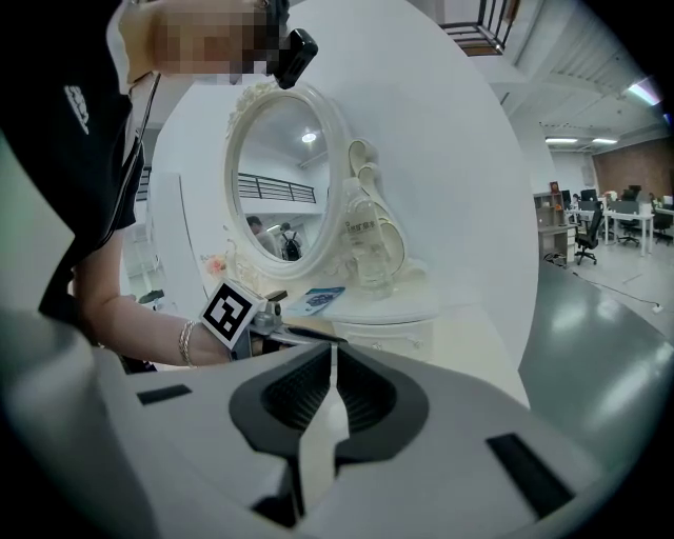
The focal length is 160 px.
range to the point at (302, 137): 37.9cm.
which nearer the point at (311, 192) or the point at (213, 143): The point at (311, 192).
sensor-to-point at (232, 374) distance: 5.4cm.
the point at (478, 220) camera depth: 25.6cm.
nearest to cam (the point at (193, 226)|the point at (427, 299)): The point at (427, 299).
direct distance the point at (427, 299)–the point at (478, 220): 20.6cm.
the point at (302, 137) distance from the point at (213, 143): 59.5cm.
